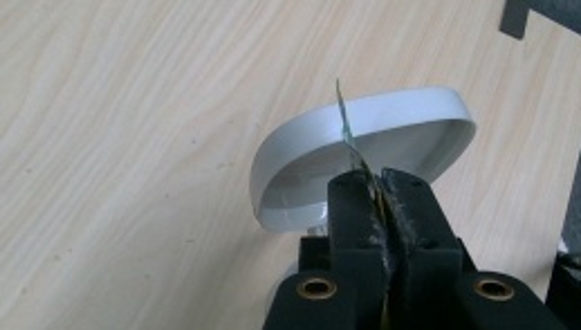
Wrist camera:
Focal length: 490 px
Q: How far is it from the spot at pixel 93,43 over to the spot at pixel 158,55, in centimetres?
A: I'd say 4.2 cm.
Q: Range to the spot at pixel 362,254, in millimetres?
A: The depth is 81 mm.
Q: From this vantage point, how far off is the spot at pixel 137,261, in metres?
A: 0.287 m, roughly.
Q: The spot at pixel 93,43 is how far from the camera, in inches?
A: Close to 13.3 in.
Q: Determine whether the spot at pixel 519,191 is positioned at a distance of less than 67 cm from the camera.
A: yes
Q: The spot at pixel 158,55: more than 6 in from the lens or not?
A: yes
